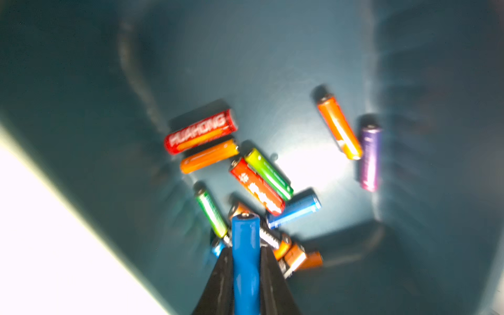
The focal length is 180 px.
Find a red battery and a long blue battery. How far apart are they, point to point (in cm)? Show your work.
Red battery: at (219, 125), depth ≈ 10.9 cm
Long blue battery: at (245, 222), depth ≈ 8.1 cm
Gap in the image plane ≈ 4.9 cm
Depth gap = 10.9 − 8.1 = 2.8 cm
Distance = √(gap in the image plane² + depth gap²) = √(4.9² + 2.8²) = 5.6 cm
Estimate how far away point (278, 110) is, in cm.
11.7
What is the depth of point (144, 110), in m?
0.111
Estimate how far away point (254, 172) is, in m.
0.126
